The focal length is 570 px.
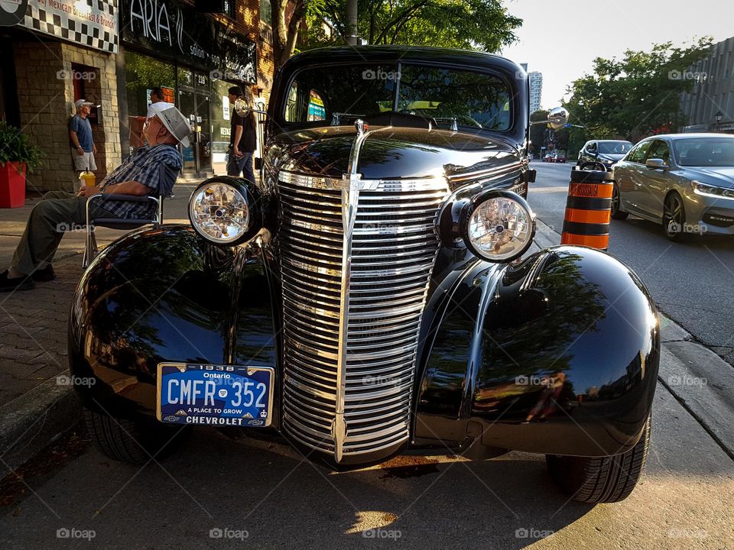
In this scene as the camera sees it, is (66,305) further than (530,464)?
Yes

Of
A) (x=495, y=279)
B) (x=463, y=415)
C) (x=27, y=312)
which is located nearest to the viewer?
(x=463, y=415)

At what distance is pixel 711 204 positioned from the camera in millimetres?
7816

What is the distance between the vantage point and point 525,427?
1965 millimetres

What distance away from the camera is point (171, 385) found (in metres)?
2.06

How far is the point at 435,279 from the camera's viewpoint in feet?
7.34

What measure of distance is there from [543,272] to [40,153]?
9.62 m

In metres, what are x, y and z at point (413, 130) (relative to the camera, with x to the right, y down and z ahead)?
(0.23, -0.71, 2.78)

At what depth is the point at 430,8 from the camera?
55.2ft

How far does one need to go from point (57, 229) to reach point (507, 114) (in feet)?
11.7

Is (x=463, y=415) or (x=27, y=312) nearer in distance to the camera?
(x=463, y=415)

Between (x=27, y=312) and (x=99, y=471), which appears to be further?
(x=27, y=312)

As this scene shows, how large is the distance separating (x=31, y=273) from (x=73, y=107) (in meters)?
7.25

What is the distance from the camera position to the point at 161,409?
2.08 m

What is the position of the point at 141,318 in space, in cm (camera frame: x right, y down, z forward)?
(-86, 16, 216)

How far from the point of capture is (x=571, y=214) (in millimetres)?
5594

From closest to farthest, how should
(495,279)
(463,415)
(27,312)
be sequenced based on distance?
(463,415) < (495,279) < (27,312)

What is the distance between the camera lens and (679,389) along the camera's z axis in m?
3.55

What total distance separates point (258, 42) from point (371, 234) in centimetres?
2012

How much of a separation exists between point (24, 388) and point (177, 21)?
42.5ft

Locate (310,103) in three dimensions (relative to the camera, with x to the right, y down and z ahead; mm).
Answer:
(-401, -1226, 4051)

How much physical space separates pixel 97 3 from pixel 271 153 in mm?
10148

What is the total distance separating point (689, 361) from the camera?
3.96 meters
